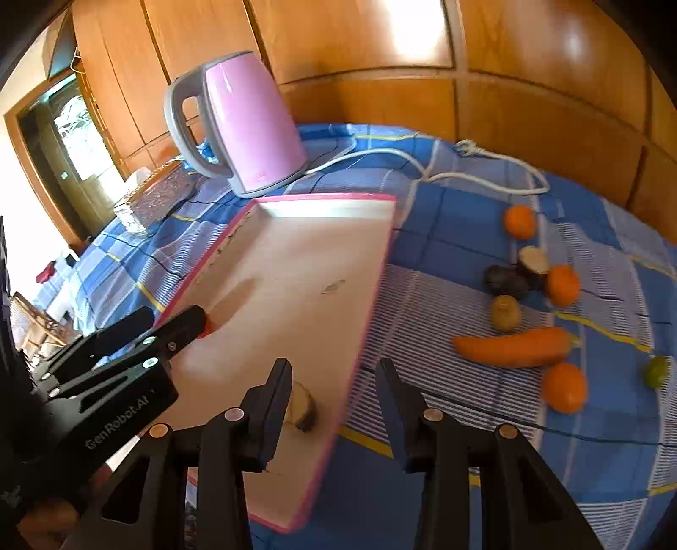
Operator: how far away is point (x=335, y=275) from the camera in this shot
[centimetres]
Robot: The camera is 23.4 cm from point (x=335, y=275).
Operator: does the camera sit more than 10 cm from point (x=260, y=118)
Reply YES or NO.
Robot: YES
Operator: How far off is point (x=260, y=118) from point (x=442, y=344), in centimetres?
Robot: Around 36.0 cm, point to point.
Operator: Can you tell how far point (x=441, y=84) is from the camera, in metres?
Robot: Close to 0.298 m.
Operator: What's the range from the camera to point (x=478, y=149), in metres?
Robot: Estimated at 0.338 m.
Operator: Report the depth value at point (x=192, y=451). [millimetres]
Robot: Maybe 61 mm.
